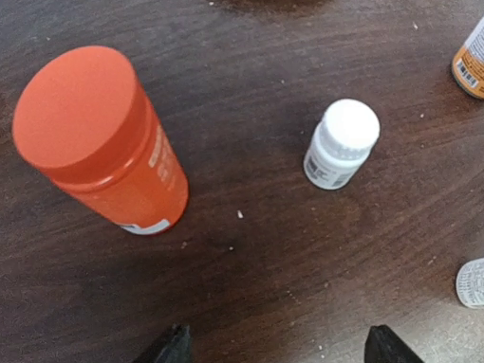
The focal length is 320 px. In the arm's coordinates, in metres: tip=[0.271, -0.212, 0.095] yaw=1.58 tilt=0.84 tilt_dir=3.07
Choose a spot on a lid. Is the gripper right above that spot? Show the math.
Lid: at (81, 111)
Where the gripper would land: (266, 329)
Gap right in the image ~ -0.069 m
Gap up in the image ~ 0.069 m
Image right, in the arm's axes = (cos(yaw), sin(yaw)) = (cos(1.58), sin(1.58)) = (-0.009, 1.000)
Image up, in the arm's axes = (-sin(yaw), cos(yaw)) = (-1.000, -0.009)
Move = gap right * image right + gap up * image up = -0.069 * (-0.009, 1.000) + 0.069 * (-1.000, -0.009) = (-0.068, -0.070) m
Goal = tip + move = (0.271, -0.212) + (-0.068, -0.070) = (0.203, -0.282) m
Length of the move = sqrt((-0.068)**2 + (-0.070)**2) = 0.098 m
Lined up (within 0.02 m)? 0.098 >= 0.02, so no
